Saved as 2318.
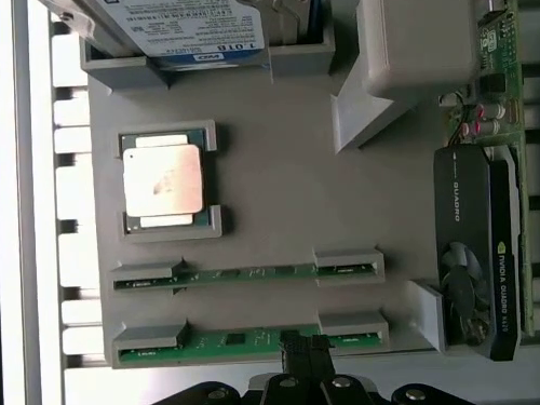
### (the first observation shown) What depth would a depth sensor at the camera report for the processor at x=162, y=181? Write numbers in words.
twenty-three centimetres

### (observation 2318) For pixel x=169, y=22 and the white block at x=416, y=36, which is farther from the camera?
pixel x=169, y=22

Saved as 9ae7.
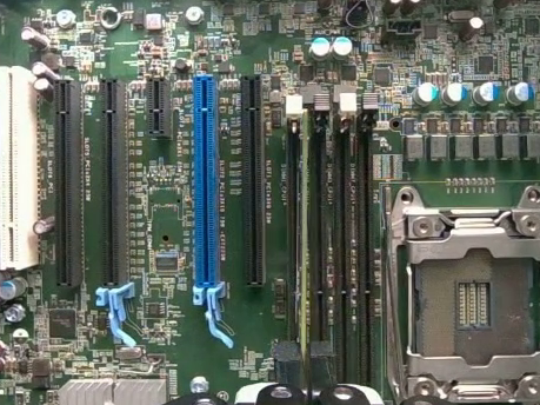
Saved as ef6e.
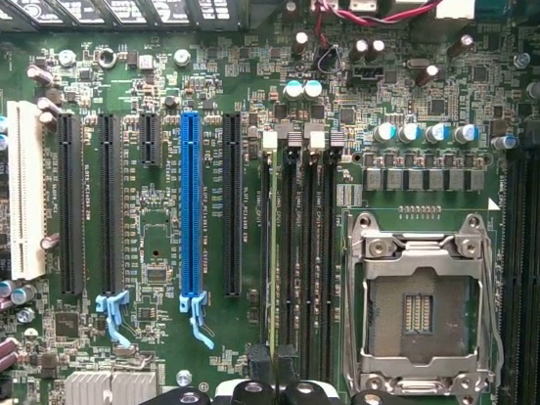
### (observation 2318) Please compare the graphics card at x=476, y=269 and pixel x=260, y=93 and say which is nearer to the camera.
the graphics card at x=476, y=269

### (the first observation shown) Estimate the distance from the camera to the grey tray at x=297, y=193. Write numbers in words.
twenty-four centimetres

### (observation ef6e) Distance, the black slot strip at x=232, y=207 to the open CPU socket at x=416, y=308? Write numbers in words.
eleven centimetres

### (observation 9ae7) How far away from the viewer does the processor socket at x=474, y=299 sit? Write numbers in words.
twenty centimetres

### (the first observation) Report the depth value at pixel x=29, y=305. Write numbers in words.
twenty-six centimetres

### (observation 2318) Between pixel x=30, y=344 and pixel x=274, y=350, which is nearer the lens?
pixel x=274, y=350

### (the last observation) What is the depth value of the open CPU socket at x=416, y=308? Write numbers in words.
twenty centimetres

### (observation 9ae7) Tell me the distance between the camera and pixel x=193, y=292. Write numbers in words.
twenty centimetres

